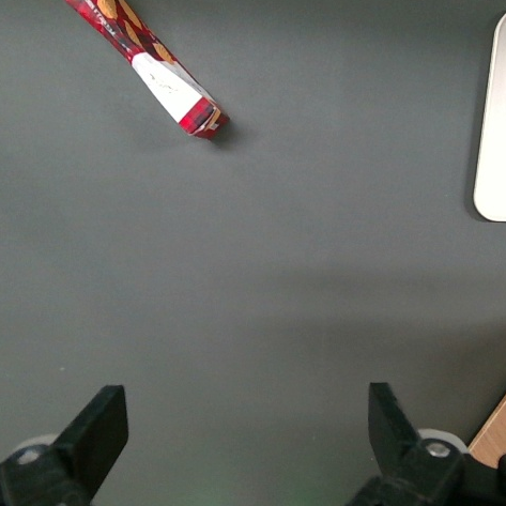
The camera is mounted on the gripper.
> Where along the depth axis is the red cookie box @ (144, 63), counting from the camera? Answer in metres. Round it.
0.42m
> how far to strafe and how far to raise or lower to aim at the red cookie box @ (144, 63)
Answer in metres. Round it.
left by 0.12m; up by 0.20m
